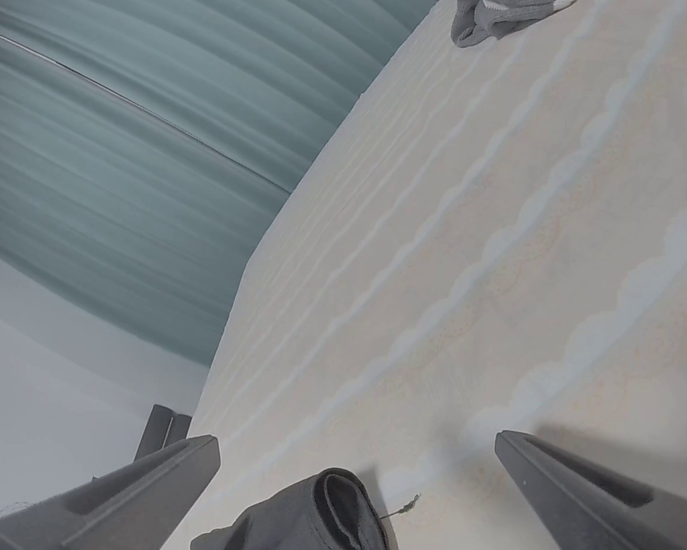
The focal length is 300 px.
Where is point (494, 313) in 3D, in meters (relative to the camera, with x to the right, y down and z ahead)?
(0.073, 0.018, 0.138)

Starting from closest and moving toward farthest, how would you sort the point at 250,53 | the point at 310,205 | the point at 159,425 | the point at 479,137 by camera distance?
the point at 479,137
the point at 310,205
the point at 250,53
the point at 159,425

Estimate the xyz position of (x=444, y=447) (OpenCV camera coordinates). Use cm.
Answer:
(4.6, 7.8, 12.2)

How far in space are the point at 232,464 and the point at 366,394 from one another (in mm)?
268

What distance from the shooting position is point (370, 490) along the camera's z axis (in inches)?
5.64

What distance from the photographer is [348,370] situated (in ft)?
0.729

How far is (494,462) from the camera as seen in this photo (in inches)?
3.91

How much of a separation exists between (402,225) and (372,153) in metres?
0.252

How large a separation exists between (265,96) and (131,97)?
2.267ft

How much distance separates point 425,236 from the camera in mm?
223

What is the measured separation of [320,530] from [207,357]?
94.23 inches

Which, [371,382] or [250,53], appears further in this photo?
[250,53]

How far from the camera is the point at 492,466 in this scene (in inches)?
3.91

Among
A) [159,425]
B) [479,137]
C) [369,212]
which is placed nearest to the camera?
[479,137]

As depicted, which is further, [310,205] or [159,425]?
[159,425]

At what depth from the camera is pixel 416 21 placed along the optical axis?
1.112 m

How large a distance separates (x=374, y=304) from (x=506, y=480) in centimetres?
16.0

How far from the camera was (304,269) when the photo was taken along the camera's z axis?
1.514 feet

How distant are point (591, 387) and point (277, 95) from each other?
5.031 feet

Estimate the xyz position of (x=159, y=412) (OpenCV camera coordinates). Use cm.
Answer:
(-130.8, 95.4, 183.6)

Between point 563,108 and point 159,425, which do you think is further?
point 159,425

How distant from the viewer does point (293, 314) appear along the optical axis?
400mm

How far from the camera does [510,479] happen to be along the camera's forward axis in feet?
0.296
